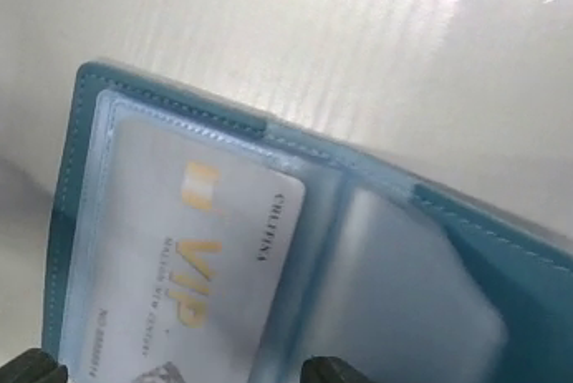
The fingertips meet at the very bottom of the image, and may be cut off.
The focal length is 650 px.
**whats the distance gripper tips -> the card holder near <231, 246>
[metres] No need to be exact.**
0.03

